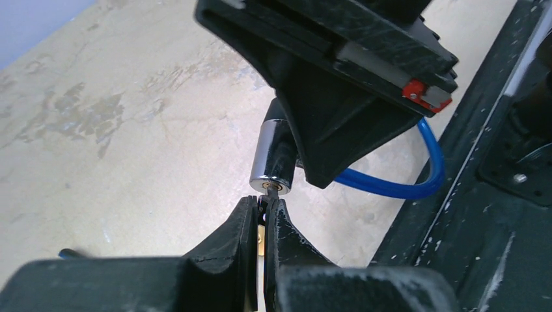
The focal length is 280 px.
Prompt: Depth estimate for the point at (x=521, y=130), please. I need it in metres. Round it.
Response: Somewhere near 0.30 m.

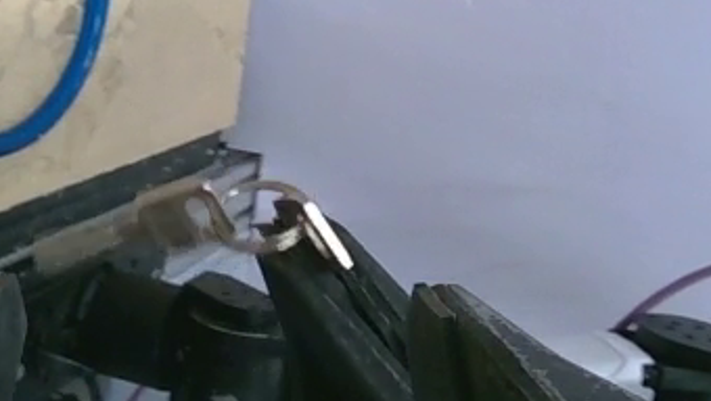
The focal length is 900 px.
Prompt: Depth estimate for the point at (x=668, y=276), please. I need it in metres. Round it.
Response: Somewhere near 0.72 m.

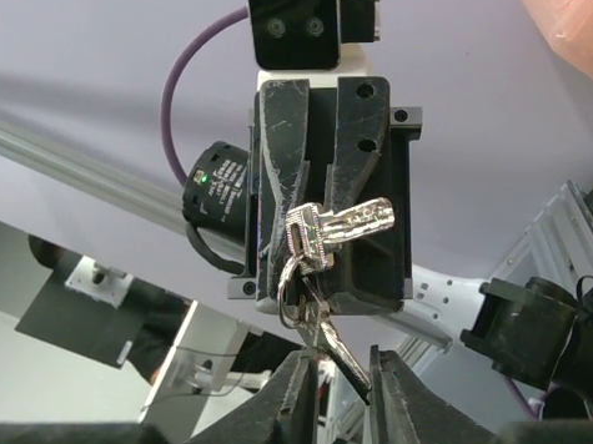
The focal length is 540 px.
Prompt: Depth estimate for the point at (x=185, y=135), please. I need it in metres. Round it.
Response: Somewhere near 0.75 m.

